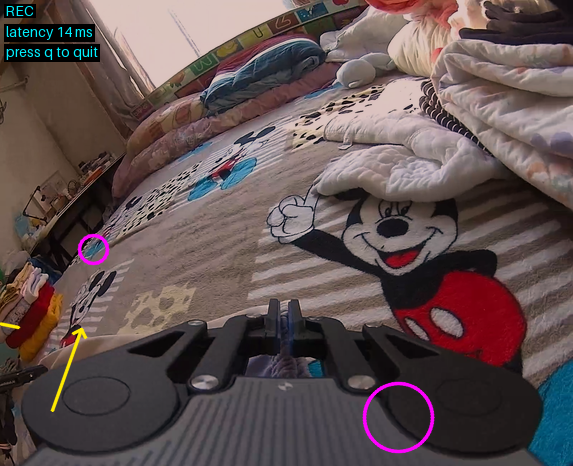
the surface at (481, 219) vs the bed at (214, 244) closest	The surface at (481, 219).
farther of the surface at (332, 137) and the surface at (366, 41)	The surface at (366, 41).
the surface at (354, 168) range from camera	26.9 cm.
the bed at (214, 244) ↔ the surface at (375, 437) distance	33.8 cm.
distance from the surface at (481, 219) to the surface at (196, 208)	46.1 cm.
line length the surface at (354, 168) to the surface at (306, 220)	7.9 cm.
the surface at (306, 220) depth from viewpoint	29.8 cm.
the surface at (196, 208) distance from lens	49.3 cm.
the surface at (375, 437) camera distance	3.8 cm.
